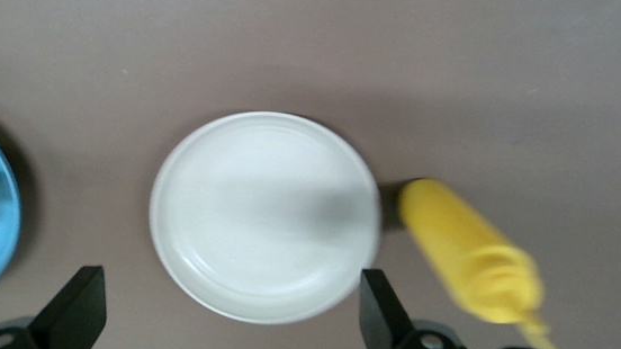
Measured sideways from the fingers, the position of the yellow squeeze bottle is 15 centimetres right.
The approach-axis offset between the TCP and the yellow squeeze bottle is 9 centimetres.
